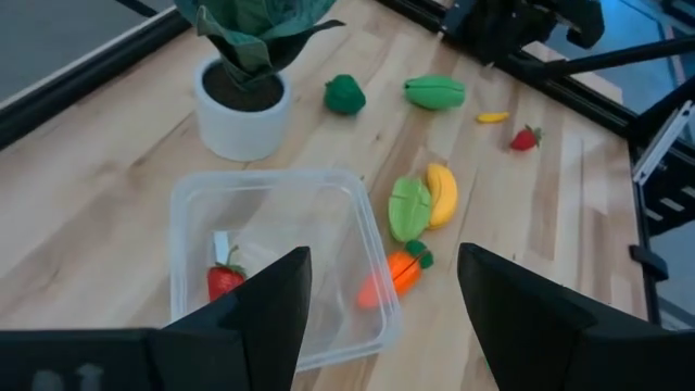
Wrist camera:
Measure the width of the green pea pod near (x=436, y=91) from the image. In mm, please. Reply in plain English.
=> The green pea pod near (x=436, y=91) is roughly 48 millimetres across.
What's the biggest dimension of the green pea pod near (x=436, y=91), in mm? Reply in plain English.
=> Based on the photo, the length of the green pea pod near (x=436, y=91) is estimated at 88 millimetres.
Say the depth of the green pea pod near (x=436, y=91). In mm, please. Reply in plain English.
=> From the lens, the green pea pod near (x=436, y=91) is about 515 millimetres away.
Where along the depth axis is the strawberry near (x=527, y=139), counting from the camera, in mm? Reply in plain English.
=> The range from the camera to the strawberry near (x=527, y=139) is 541 millimetres.
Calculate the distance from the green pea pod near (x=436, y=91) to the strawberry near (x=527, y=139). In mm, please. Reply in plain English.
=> The straight-line distance between the green pea pod near (x=436, y=91) and the strawberry near (x=527, y=139) is 163 millimetres.
